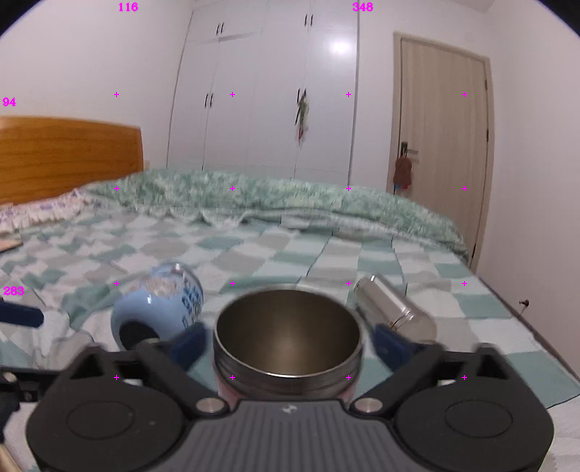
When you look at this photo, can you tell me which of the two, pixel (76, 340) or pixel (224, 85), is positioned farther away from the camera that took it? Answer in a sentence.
In terms of distance to the camera, between pixel (76, 340) and pixel (224, 85) the larger belongs to pixel (224, 85).
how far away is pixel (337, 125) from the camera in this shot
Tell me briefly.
The camera's distance to pixel (337, 125) comes out to 1.95 m.
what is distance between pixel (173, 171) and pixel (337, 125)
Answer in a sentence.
A straight line from pixel (173, 171) to pixel (337, 125) would be 1.35 m long.
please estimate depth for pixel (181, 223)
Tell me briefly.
Pixel (181, 223) sits 0.90 m from the camera.
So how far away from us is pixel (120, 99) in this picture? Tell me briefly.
The scene depth at pixel (120, 99) is 1.54 m.
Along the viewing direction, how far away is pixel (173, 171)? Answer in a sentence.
From the look of it, pixel (173, 171) is 1.28 m from the camera.
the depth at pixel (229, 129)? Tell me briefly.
Pixel (229, 129) is at a depth of 2.13 m.
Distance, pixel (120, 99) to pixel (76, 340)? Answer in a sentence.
The actual distance between pixel (120, 99) and pixel (76, 340) is close to 2.23 m.
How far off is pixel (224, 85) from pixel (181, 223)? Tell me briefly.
distance from pixel (181, 223) to pixel (224, 85) is roughly 1.86 m
